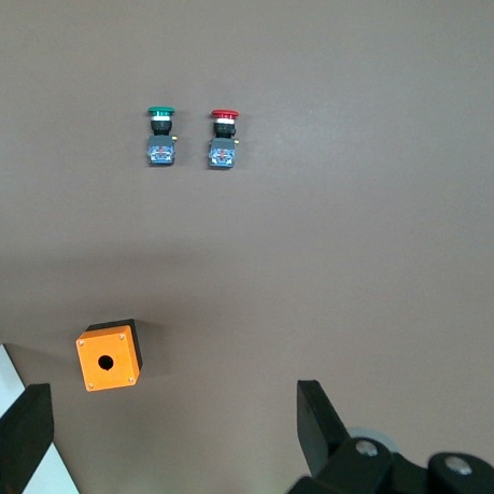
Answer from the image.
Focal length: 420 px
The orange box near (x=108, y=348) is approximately 8 cm in width.
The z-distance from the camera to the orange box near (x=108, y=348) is 58 cm.
